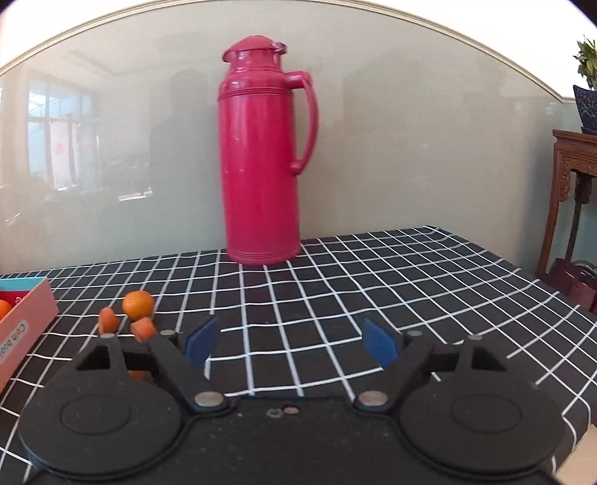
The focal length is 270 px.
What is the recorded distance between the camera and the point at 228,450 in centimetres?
4.1

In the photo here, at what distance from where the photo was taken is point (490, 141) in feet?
1.98

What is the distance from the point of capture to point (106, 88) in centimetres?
39.6

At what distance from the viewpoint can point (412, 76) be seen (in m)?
0.51

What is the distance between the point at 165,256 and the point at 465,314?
0.51 metres

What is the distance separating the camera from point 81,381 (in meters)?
0.05

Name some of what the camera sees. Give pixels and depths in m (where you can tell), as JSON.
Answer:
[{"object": "carved wooden stand", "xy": [565, 158]}, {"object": "tall pink thermos jug", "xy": [263, 168], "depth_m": 0.411}]

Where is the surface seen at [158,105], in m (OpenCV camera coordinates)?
(-0.260, -0.287, 0.439)

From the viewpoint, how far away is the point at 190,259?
1.587 ft

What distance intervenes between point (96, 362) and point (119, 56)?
0.61 m

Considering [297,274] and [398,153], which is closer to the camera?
[297,274]

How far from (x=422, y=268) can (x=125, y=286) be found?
477mm

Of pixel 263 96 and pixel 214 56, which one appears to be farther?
pixel 214 56

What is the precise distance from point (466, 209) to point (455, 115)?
10.15 inches

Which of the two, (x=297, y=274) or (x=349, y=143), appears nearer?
(x=297, y=274)

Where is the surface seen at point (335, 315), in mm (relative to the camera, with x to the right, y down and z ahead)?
(49, 71, 310)

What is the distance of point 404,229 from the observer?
0.60 m

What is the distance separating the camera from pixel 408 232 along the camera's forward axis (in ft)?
1.90
